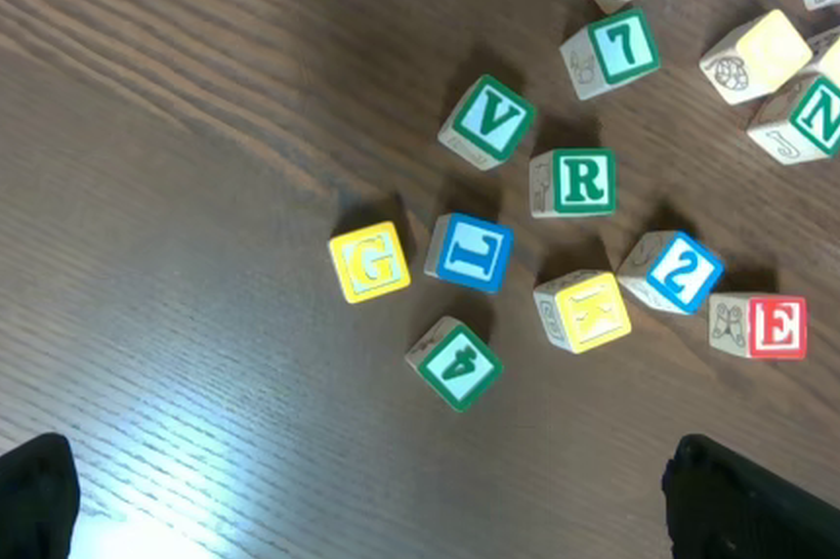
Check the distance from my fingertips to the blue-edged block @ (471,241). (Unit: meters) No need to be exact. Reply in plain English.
Distance from the claw tips to the blue-edged block @ (471,241) is estimated at 0.20 meters.
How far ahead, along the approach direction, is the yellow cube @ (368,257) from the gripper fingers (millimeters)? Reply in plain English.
Only counting the approach direction, the yellow cube @ (368,257) is forward of the fingertip plane by 180 millimeters.
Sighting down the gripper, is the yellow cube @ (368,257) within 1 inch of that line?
nope
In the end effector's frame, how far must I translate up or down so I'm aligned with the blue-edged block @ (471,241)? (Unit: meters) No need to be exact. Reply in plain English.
The up/down move of the end effector in its own frame that lines it up with the blue-edged block @ (471,241) is 0.05 meters down.
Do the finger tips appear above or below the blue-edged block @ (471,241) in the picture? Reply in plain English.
In the picture, the finger tips are below the blue-edged block @ (471,241).
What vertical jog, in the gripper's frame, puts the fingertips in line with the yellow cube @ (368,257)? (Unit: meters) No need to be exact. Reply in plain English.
The TCP, moving up or down in the tool frame to center on the yellow cube @ (368,257), needs to go 0.05 meters down.
